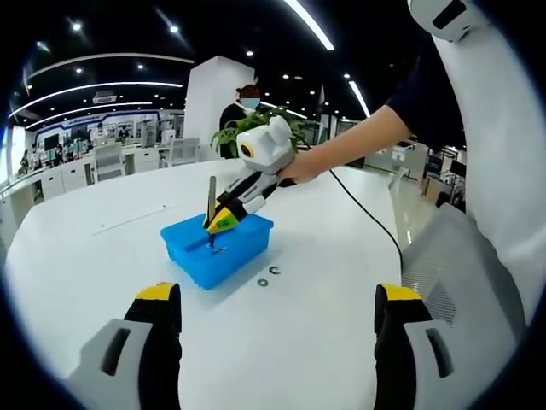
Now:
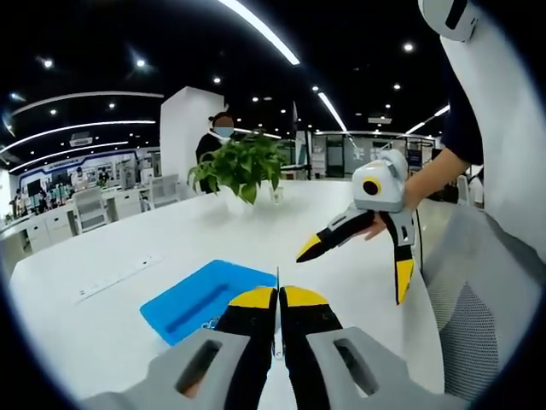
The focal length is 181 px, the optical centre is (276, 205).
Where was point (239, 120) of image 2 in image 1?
[267, 94]
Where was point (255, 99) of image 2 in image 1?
[285, 76]
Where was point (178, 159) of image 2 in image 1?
[202, 123]
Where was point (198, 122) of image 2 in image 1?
[225, 92]
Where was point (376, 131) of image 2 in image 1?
hidden
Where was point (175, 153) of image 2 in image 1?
[199, 118]
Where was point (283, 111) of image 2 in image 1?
[312, 92]
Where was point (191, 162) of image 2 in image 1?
[214, 128]
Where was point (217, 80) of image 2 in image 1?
[249, 54]
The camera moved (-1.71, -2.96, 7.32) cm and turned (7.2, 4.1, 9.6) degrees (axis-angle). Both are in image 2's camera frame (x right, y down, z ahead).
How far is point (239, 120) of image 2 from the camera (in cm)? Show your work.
Same point in image 1: (267, 94)
Lens distortion: too large to triangulate
Depth ≈ 495.0 cm
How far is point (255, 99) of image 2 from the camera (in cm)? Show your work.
Same point in image 1: (285, 76)
Lens distortion: too large to triangulate
Depth ≈ 397.0 cm
